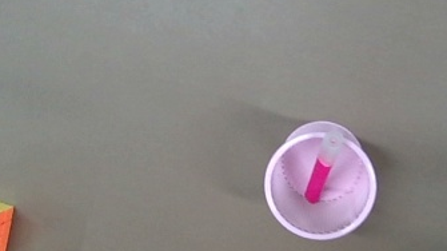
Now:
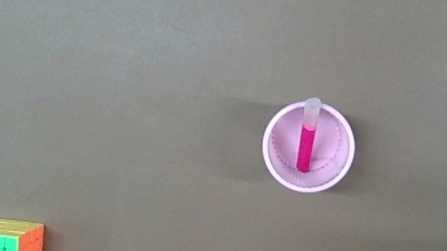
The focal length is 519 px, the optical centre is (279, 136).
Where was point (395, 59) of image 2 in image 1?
[443, 88]
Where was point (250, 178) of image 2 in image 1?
[249, 196]
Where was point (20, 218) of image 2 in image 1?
out of view
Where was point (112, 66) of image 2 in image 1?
[111, 42]
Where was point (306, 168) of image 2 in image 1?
[315, 199]
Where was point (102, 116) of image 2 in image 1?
[92, 98]
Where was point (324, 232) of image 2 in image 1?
out of view
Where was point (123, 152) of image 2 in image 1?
[110, 143]
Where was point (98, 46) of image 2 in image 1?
[98, 16]
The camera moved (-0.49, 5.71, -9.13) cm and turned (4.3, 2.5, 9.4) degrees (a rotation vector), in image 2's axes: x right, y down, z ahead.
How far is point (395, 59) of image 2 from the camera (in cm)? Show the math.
Match in image 1: (443, 88)
Lens distortion: small
Without the rotation = (443, 88) rotated by (-4.3, -2.5, -9.4) degrees = (411, 103)
Shift in y = 103 − 59 = 44 px
Pixels from centre = 103 − 136 = -33 px
Depth = (focal length × move down − pixels from centre × move ahead) ÷ shift = (519 × 5.71 − (-33) × (-9.13)) ÷ 44 = (2963.49 − 301.29) ÷ 44 = 2662.2 ÷ 44 = 60.5 cm
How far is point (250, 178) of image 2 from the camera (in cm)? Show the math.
Match in image 1: (249, 196)
Lens distortion: small
Without the rotation = (249, 196) rotated by (-4.3, -2.5, -9.4) degrees = (239, 242)
Shift in y = 242 − 178 = 64 px
Pixels from centre = 242 − 136 = 106 px
Depth = (focal length × move down − pixels from centre × move ahead) ÷ shift = (519 × 5.71 − 106 × (-9.13)) ÷ 64 = (2963.49 − (-967.78)) ÷ 64 = 3931.27 ÷ 64 = 61.4 cm
